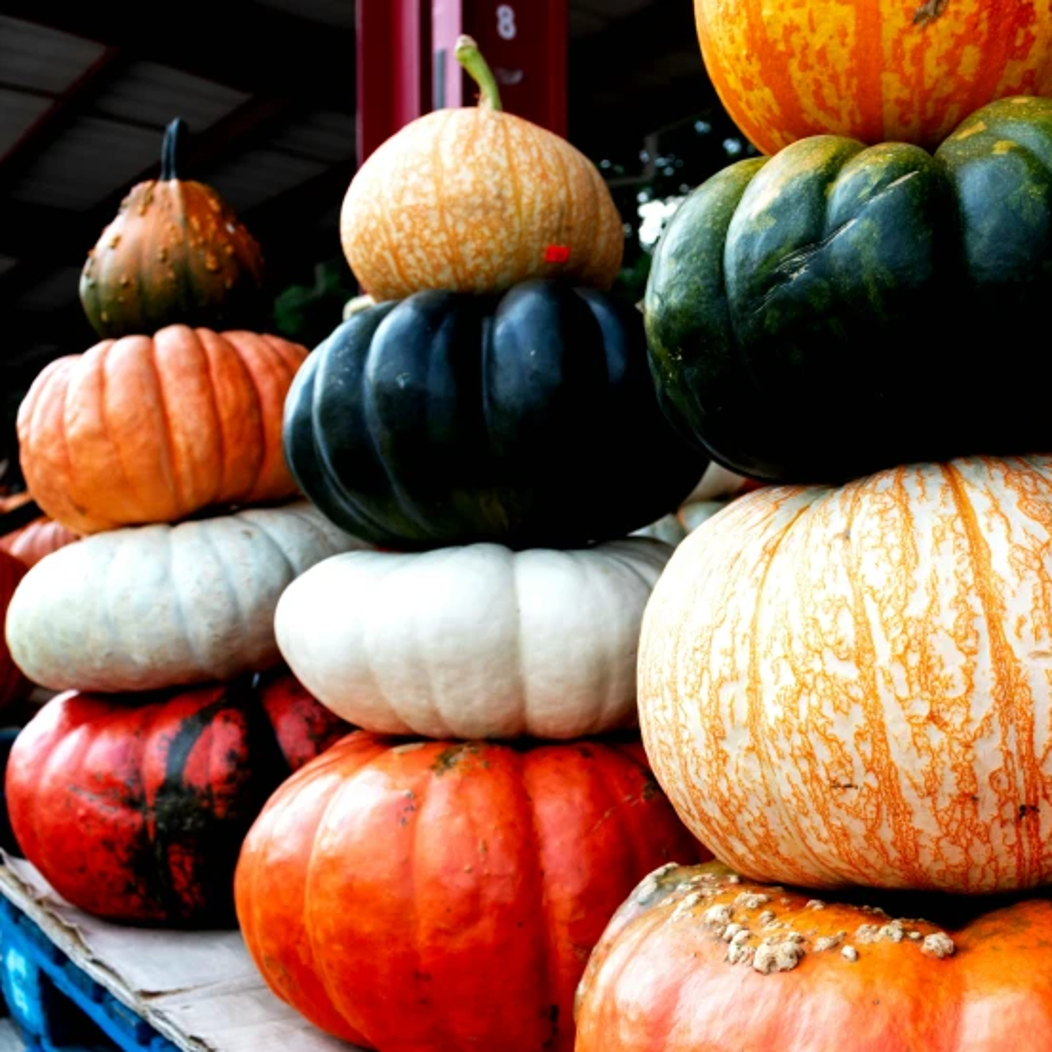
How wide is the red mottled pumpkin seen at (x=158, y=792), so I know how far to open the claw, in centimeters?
Roughly 27.8 cm.
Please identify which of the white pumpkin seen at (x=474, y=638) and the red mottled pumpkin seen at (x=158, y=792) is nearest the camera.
The white pumpkin.
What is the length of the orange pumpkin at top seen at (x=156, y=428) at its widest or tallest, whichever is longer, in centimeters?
23.6 cm.
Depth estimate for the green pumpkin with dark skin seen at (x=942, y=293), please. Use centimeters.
104.3 cm or so.
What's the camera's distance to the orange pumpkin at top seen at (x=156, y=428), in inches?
That's 62.8 in.
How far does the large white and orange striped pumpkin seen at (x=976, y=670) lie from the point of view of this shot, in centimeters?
The depth is 100.5 cm.
